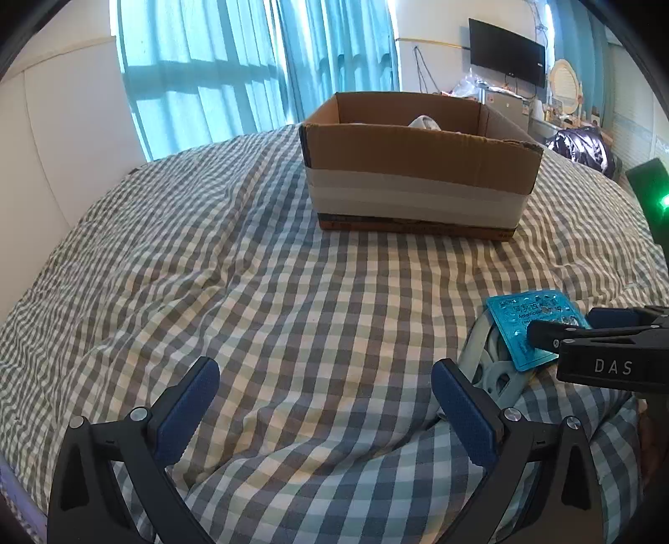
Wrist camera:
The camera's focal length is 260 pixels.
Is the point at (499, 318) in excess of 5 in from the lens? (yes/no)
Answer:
Yes
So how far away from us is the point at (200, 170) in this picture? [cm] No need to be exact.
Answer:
The camera is 41 cm from the point at (200, 170).
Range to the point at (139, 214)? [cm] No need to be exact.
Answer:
Approximately 34 cm.
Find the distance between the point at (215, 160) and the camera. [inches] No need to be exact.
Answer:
Estimated at 17 in.
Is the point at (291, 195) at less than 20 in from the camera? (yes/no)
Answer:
Yes
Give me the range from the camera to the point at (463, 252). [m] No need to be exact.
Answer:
The camera is 0.22 m from the point at (463, 252).
